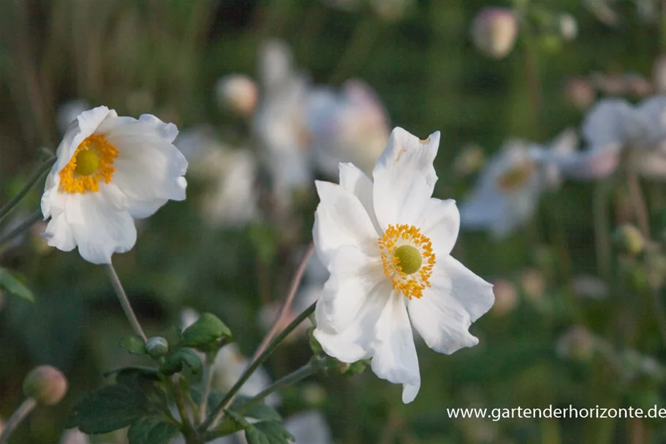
The distance separating the white anemone flower seen at x=394, y=264 and the white petal edge seen at x=397, y=349 is roughly one inch.
A straight line from the flower stem seen at x=253, y=368 to the yellow stamen ring seen at x=407, y=259 would be two inches long.
The length of the white anemone flower seen at x=394, y=264 is about three inches.
